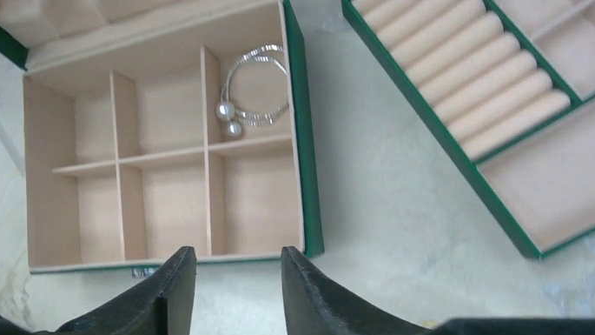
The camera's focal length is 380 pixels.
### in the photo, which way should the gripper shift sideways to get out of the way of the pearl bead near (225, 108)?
right

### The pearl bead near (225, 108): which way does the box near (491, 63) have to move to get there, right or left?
left

